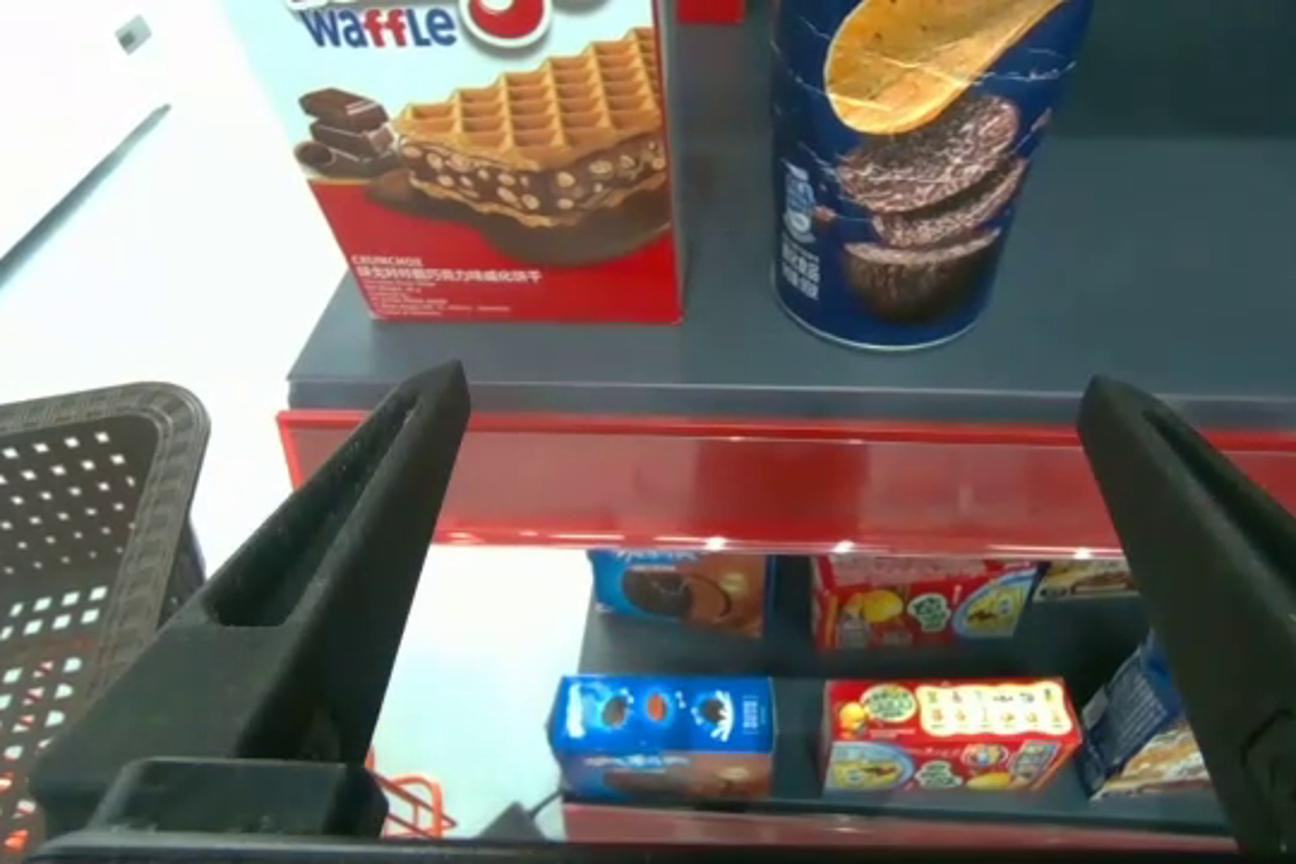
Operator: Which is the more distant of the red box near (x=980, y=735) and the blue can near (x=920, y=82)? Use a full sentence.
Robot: From the camera's viewpoint, the farther of the red box near (x=980, y=735) and the blue can near (x=920, y=82) is the red box.
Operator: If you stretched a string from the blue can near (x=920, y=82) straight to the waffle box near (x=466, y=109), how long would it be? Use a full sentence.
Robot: Going straight from the blue can near (x=920, y=82) to the waffle box near (x=466, y=109) covers 0.106 m.
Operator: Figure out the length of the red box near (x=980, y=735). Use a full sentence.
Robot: Judging from the image, the red box near (x=980, y=735) is about 0.154 m long.
